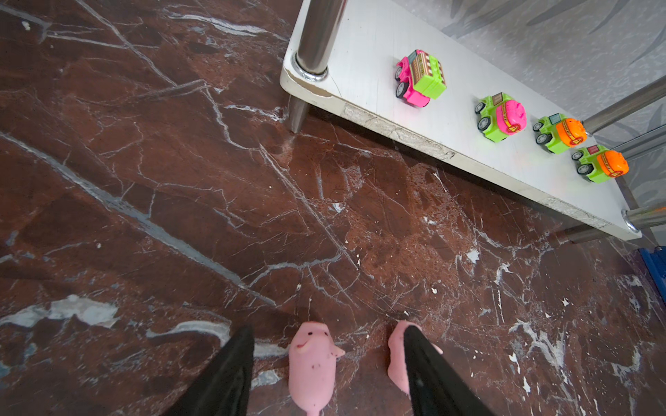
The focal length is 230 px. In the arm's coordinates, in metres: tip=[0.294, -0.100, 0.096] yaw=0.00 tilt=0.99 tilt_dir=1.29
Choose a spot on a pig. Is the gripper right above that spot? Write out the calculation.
Pig: at (315, 353)
Where the gripper would land: (281, 338)
Error right in the image ≈ 0.016 m
Error up in the image ≈ -0.007 m
Image right, in the arm's axes = (cos(yaw), sin(yaw)) = (cos(0.00), sin(0.00)) = (1.000, 0.000)
Image up, in the arm's axes = (-sin(yaw), cos(yaw)) = (0.000, 1.000)
Move = error right × image right + error up × image up = 0.016 × (1.000, 0.000) + (-0.007) × (0.000, 1.000) = (0.016, -0.007) m
New position = tip + move = (0.294, -0.100) + (0.016, -0.007) = (0.310, -0.107) m
Distance to move = √(0.016² + (-0.007)²) = 0.017 m
Lined up (within 0.02 m)? 0.017 < 0.02, so yes
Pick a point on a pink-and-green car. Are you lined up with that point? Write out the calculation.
Pink-and-green car: at (419, 75)
Where the gripper would land: (281, 338)
Error right in the image ≈ 0.076 m
Error up in the image ≈ 0.180 m
Image right, in the arm's axes = (cos(yaw), sin(yaw)) = (cos(0.00), sin(0.00)) = (1.000, 0.000)
Image up, in the arm's axes = (-sin(yaw), cos(yaw)) = (0.000, 1.000)
Move = error right × image right + error up × image up = 0.076 × (1.000, 0.000) + 0.180 × (0.000, 1.000) = (0.076, 0.180) m
New position = tip + move = (0.294, -0.100) + (0.076, 0.180) = (0.370, 0.080) m
Distance to move = √(0.076² + 0.180²) = 0.195 m
Lined up (within 0.02 m)? 0.195 ≥ 0.02, so no
